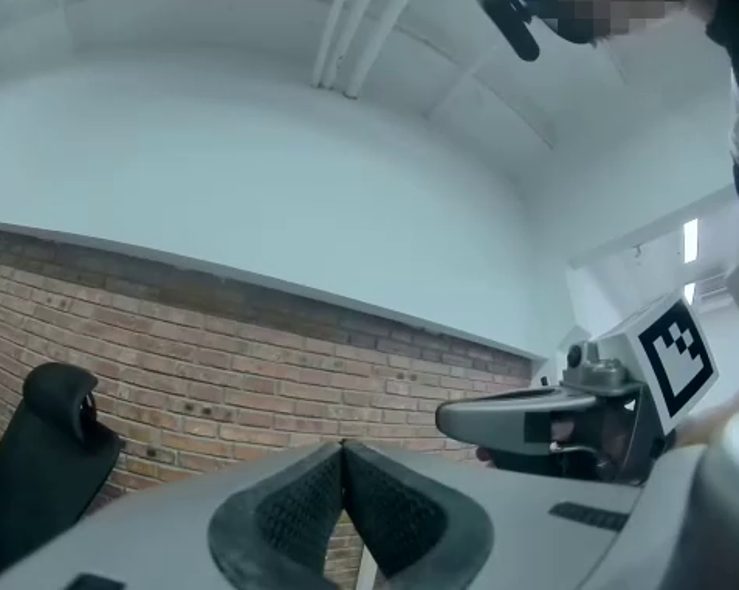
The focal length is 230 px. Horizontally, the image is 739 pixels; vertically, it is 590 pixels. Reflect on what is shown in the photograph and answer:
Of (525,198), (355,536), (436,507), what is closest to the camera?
(436,507)

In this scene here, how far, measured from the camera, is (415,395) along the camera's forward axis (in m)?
0.97

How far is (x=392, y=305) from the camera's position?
2.929ft

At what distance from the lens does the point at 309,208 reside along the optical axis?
86.8 cm

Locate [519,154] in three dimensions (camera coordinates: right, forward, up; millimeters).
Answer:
(1359, 1835, 1284)

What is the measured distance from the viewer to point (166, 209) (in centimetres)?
61.2

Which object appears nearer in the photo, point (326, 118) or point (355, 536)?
point (355, 536)

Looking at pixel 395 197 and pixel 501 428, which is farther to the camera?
pixel 395 197

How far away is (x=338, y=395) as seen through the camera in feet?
2.66

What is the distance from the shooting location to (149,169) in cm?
61.7

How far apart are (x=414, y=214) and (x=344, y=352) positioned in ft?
2.41

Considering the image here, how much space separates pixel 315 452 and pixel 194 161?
107.7cm

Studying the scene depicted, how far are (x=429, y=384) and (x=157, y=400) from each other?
3.555ft

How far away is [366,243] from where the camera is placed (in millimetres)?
934

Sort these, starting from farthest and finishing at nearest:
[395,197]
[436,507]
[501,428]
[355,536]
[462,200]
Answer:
[462,200]
[395,197]
[355,536]
[501,428]
[436,507]

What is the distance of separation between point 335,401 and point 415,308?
18.92 inches

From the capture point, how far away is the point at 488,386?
1.21 m

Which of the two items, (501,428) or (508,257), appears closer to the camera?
(501,428)

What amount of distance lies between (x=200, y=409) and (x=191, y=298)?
1.269 feet

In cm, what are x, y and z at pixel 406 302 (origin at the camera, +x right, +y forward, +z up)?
(14.7, 93.0, -2.9)

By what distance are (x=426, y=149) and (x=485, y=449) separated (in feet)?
5.59

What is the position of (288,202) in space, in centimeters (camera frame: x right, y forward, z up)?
(-29.5, 83.6, 35.8)

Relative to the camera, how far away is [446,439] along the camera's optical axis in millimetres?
970
